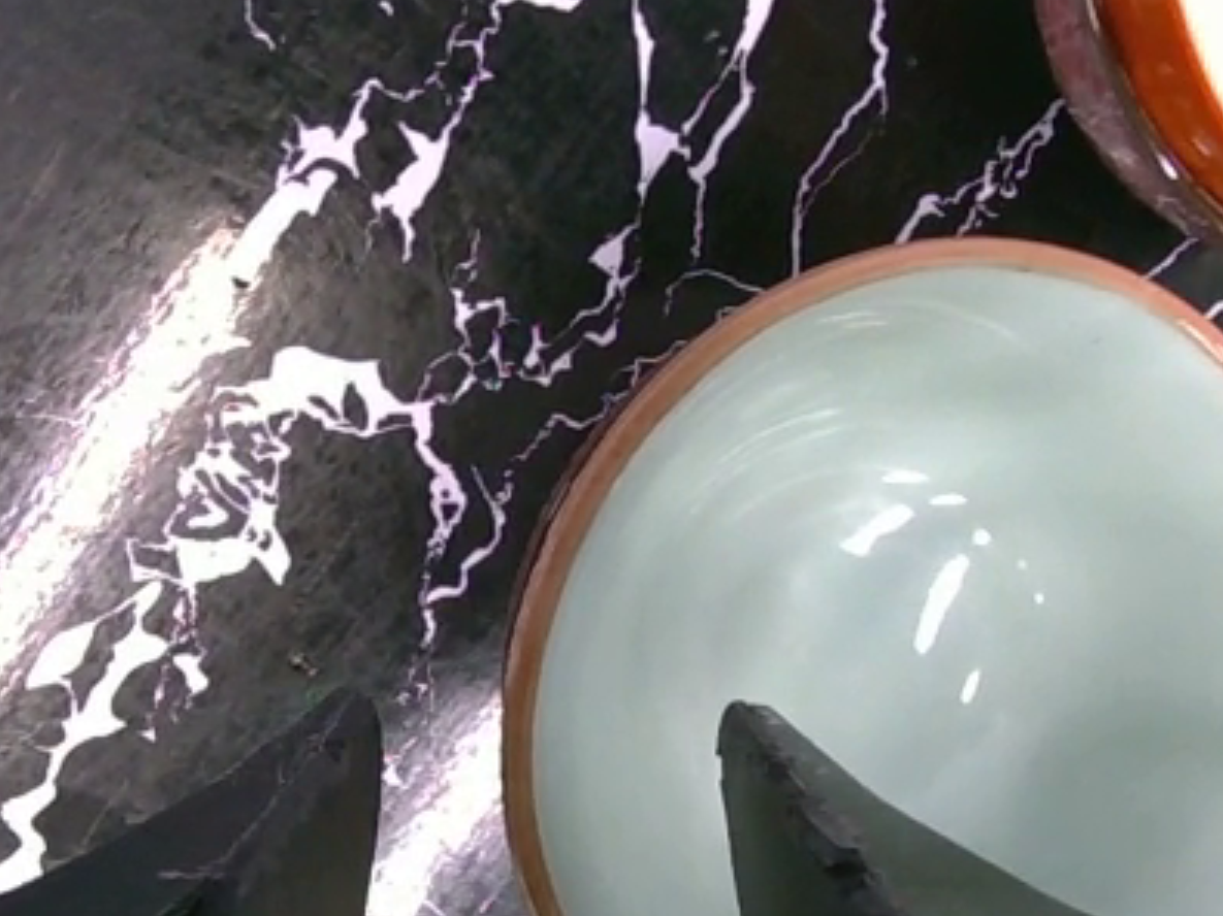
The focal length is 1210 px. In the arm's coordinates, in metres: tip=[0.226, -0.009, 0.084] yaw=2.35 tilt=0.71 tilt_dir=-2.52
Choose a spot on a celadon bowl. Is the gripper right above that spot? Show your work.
Celadon bowl: at (961, 502)
Going straight down, the gripper lands at: (555, 730)
Offset right in the picture: about 0.063 m
Offset up in the picture: about 0.025 m
Picture right, in the arm's axes = (cos(yaw), sin(yaw)) = (cos(2.35), sin(2.35)) = (-0.703, 0.711)
Picture up, in the arm's axes = (-sin(yaw), cos(yaw)) = (-0.711, -0.703)
Move = offset right * picture right + offset up * picture up = 0.063 * (-0.703, 0.711) + 0.025 * (-0.711, -0.703) = (-0.062, 0.027) m
New position = tip + move = (0.226, -0.009) + (-0.062, 0.027) = (0.164, 0.018) m
Length of the move = sqrt((-0.062)^2 + 0.027^2) = 0.068 m
Lined up (within 0.02 m)? 0.068 >= 0.02, so no
